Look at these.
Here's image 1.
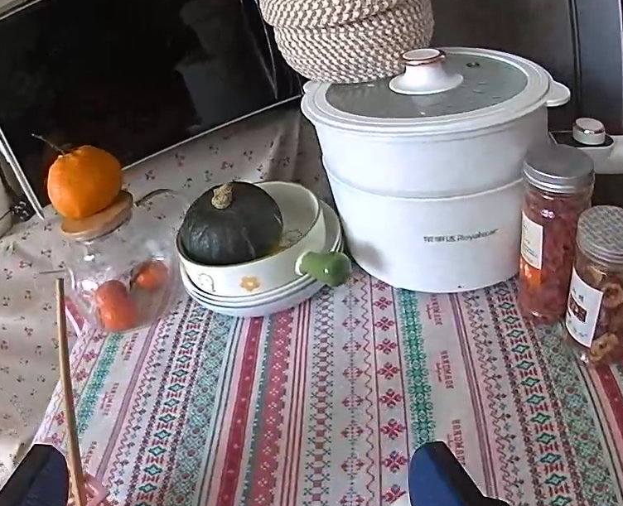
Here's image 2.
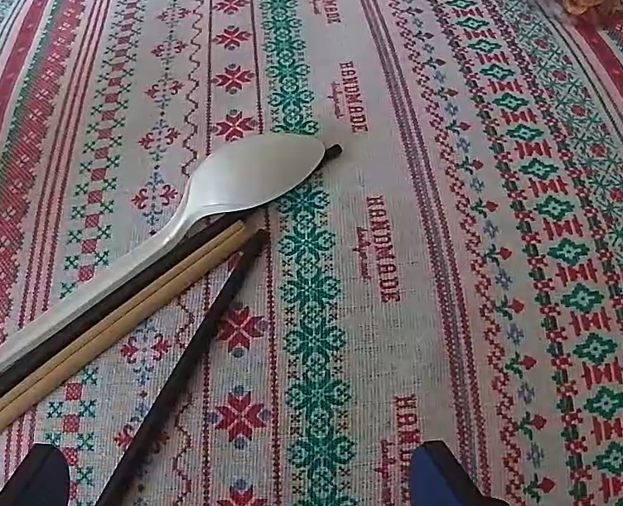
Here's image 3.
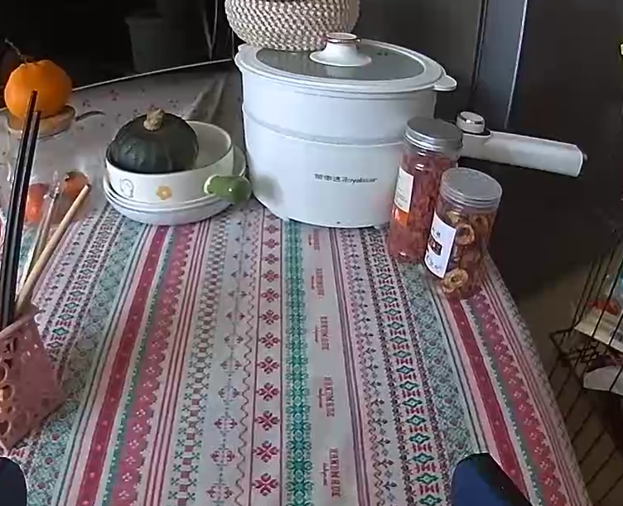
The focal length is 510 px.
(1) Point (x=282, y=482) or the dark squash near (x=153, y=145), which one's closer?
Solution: Weighing the dark squash near (x=153, y=145) against point (x=282, y=482) for camera distance, the nearer is point (x=282, y=482).
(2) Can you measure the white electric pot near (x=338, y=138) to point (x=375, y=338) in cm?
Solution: Straight-line distance, the white electric pot near (x=338, y=138) to point (x=375, y=338): 19.6 cm.
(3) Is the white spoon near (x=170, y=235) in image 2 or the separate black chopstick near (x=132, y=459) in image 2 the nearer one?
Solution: Weighing the white spoon near (x=170, y=235) in image 2 against the separate black chopstick near (x=132, y=459) in image 2 for camera distance, the nearer is the separate black chopstick.
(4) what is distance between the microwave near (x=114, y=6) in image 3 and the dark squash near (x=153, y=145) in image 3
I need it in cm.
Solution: Taking depth into account, the microwave near (x=114, y=6) in image 3 and the dark squash near (x=153, y=145) in image 3 are 24.9 cm apart.
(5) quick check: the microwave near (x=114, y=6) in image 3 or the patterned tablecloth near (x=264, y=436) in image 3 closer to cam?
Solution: Between the microwave near (x=114, y=6) in image 3 and the patterned tablecloth near (x=264, y=436) in image 3, the one more in the foreground is the patterned tablecloth.
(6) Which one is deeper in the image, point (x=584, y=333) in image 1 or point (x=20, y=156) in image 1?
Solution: Ranking point (x=20, y=156) in image 1 and point (x=584, y=333) in image 1 by depth, the farther comes out as point (x=20, y=156) in image 1.
